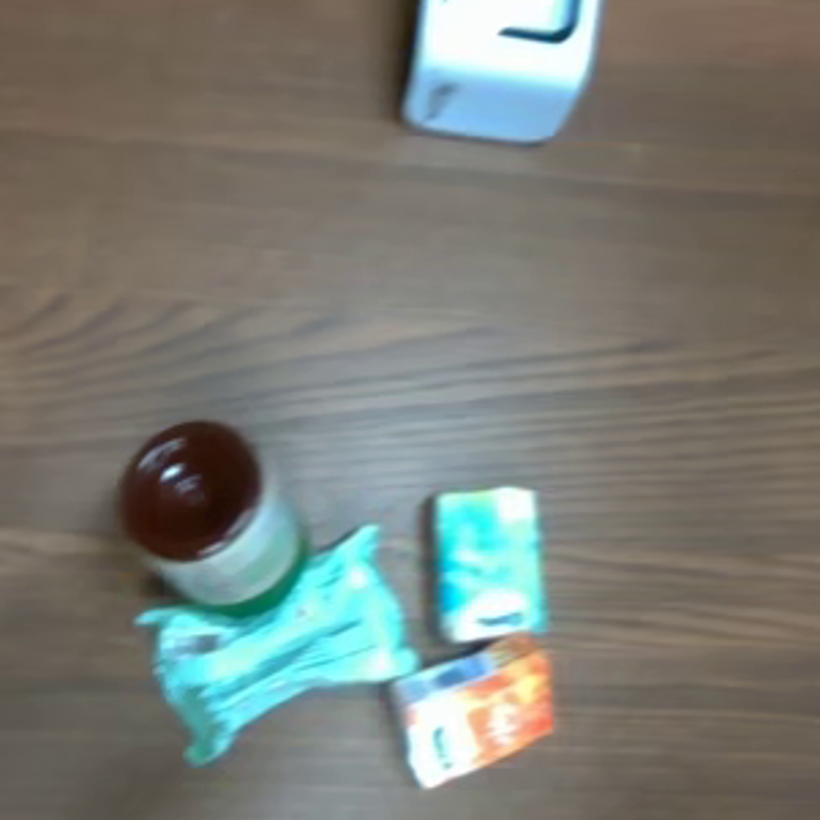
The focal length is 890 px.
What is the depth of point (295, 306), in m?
0.476
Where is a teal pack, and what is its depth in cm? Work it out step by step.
Position in the image: (235, 660)
Opposite edges: (163, 693), (396, 601)
Span in pixels = √((396 − 163)² + (693 − 601)²) = 251 px
Actual span ≈ 12.1 cm
Distance from the camera = focal length × actual span / span in pixels = 890 × 12.1 / 251 = 42.9 cm
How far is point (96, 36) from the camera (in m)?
0.482
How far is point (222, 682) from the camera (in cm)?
41.2
